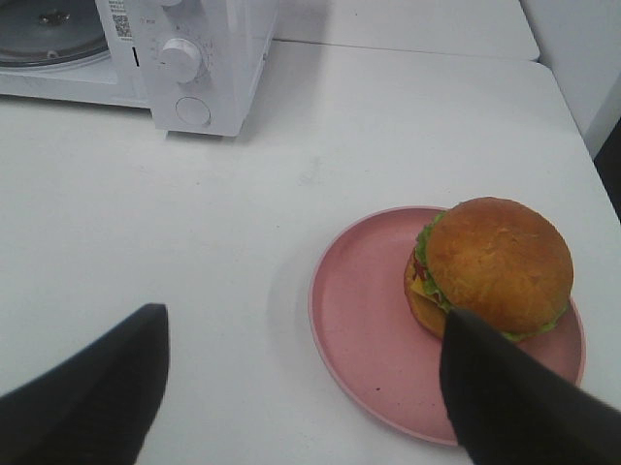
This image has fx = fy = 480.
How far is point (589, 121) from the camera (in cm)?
56.5
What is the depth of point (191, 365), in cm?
37.3
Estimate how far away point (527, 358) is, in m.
0.099
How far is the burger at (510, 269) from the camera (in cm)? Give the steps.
Actual size ≈ 11.9 cm
Edge pixels: (407, 264), (572, 273)
Size in the image = √((572 - 407)² + (273 - 264)²) = 165 px
Distance = focal length × actual size / size in the image = 480 × 11.9 / 165 = 34.6 cm
